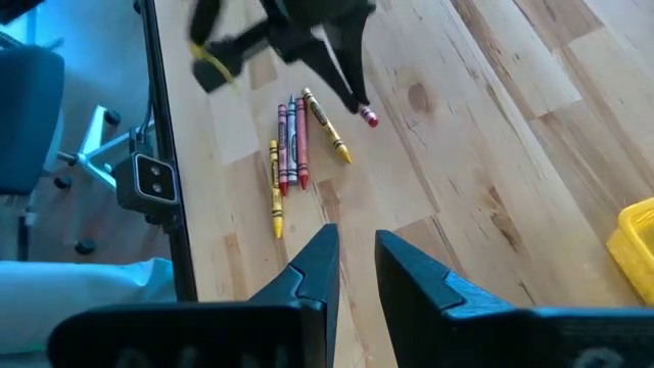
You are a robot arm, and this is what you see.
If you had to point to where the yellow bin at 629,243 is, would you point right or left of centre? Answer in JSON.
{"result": "right"}
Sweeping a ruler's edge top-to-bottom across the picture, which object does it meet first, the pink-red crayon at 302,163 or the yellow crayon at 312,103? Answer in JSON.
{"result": "the yellow crayon"}
